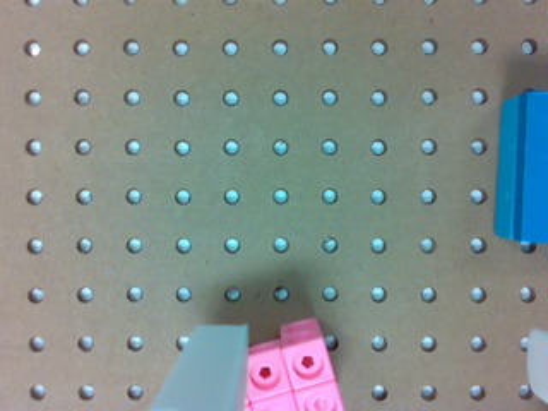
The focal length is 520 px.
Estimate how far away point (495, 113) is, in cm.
27.0
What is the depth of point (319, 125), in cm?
27.0
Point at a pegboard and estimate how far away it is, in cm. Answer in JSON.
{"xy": [180, 137], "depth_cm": 27.0}
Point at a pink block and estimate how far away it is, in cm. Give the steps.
Location: (305, 355)
Opposite edges: (284, 360), (325, 348)
Apparent span = sqrt((325 - 284)**2 + (360 - 348)**2) = 43 px
Real span ~ 1.9 cm
Depth = focal length * real span / apparent span = 520 * 1.9 / 43 = 23.0 cm
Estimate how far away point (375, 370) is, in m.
0.273
